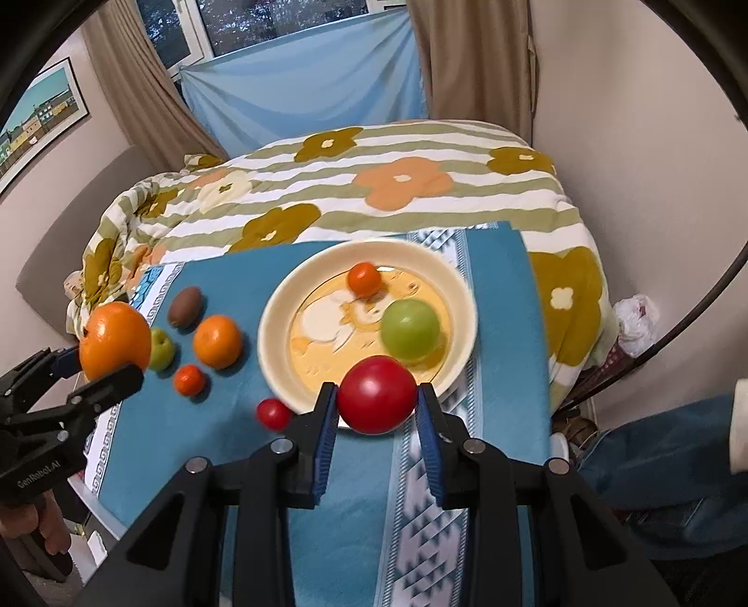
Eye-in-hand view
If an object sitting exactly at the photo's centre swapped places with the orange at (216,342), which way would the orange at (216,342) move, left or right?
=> right
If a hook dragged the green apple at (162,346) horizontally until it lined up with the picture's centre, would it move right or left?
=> right
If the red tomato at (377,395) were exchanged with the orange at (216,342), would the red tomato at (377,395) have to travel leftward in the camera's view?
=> yes
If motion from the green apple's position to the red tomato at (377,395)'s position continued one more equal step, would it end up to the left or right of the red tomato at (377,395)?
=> right
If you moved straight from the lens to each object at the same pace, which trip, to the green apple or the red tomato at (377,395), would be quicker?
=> the red tomato
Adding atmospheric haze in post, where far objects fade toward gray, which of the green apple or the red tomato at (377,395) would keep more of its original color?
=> the red tomato
